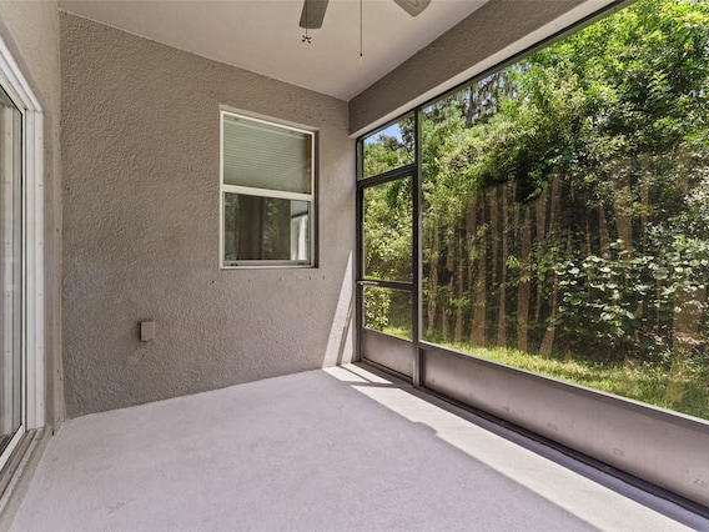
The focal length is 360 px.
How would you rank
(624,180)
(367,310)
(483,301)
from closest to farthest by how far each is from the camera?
1. (624,180)
2. (483,301)
3. (367,310)

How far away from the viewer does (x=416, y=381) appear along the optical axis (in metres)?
3.05

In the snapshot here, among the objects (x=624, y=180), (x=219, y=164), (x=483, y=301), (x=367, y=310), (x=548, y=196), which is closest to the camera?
(x=624, y=180)

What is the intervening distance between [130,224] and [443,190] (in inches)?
94.0

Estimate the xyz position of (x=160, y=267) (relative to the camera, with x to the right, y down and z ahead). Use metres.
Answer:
(-1.49, 0.02, 2.81)

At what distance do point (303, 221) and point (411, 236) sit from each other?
1.12 metres

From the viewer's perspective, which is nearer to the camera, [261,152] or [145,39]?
[145,39]

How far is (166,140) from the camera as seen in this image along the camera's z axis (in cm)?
282

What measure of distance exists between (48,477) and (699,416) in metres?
3.05

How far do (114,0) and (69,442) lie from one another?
2.73 meters

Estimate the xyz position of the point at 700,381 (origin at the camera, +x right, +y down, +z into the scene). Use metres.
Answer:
(1.52, 0.51, 1.52)

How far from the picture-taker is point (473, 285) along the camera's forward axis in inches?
103

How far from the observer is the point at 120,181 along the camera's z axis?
2.65 m

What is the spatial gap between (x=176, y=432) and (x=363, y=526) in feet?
4.67

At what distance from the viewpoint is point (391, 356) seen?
3.47 meters

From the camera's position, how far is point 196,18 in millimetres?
2490

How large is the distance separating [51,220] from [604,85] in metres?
3.21

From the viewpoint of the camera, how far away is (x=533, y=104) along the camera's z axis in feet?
7.15

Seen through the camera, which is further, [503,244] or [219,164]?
[219,164]

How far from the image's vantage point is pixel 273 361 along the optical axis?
335 cm

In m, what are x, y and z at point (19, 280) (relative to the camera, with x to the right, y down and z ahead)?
(-1.80, 0.08, 2.00)

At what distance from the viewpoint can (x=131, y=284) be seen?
271 cm
